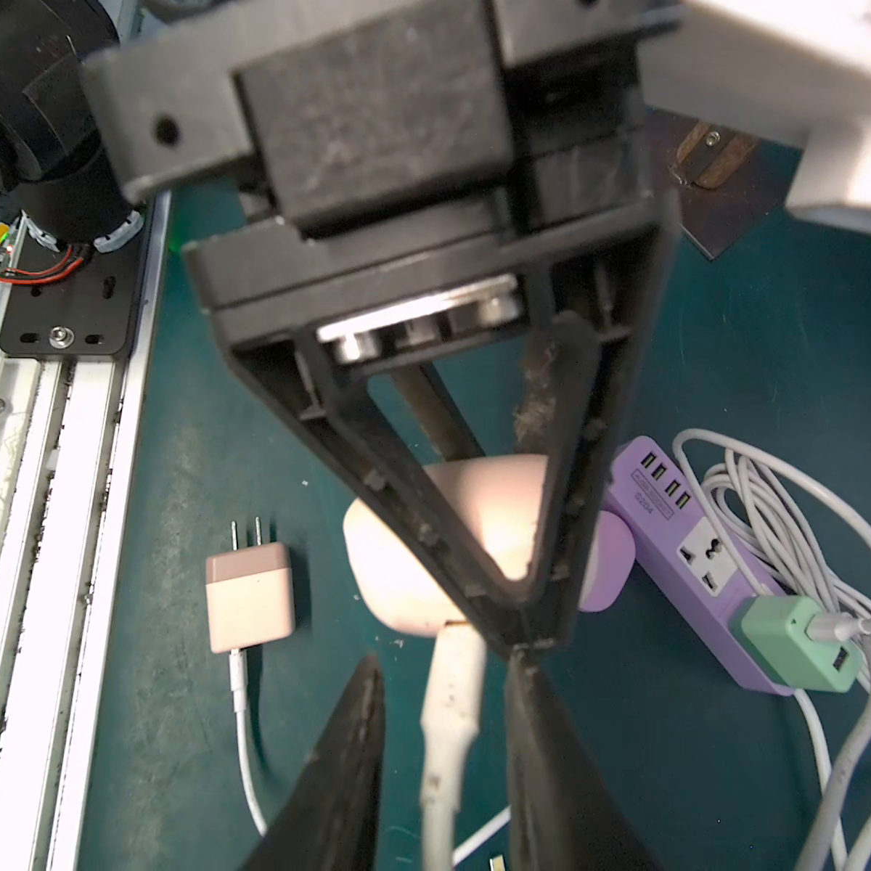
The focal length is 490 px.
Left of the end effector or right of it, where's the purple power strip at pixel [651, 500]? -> Right.
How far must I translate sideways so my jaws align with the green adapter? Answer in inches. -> Right 7.7 in.
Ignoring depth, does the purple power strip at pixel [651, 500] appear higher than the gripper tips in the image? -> Yes.
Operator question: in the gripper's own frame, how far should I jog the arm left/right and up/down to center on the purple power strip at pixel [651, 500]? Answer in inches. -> Right 5.4 in and down 4.1 in.
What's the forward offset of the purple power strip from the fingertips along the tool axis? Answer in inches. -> 7.7 in.
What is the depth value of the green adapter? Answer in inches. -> 10.1 in.
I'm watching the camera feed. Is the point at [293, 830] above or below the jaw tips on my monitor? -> Below.
